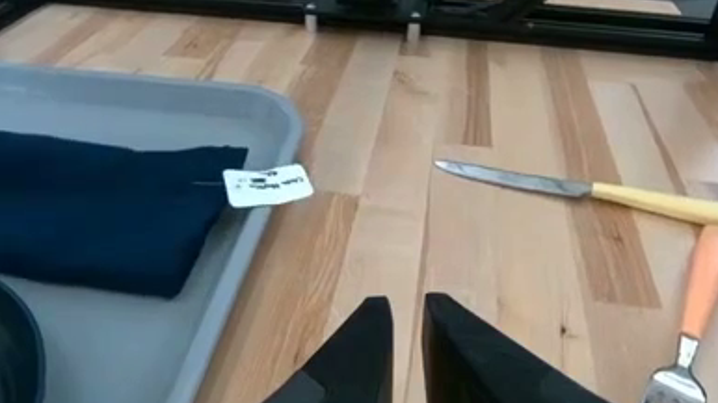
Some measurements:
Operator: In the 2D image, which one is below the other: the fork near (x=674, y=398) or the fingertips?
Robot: The fork near (x=674, y=398) appears below the fingertips in the 2D image.
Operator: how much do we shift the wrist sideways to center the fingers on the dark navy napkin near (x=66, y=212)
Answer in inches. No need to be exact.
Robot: Around 7 in to the left.
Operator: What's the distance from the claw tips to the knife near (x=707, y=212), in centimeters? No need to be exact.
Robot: About 35 cm straight-line.
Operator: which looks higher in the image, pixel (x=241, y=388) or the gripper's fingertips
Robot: The gripper's fingertips are higher in the image.
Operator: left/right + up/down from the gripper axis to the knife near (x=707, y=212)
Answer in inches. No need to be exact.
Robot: You'd move 8 in to the right and 3 in down.
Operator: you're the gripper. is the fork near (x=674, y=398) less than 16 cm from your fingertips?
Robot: No
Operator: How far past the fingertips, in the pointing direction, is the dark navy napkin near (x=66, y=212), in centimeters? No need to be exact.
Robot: Around 24 cm forward.
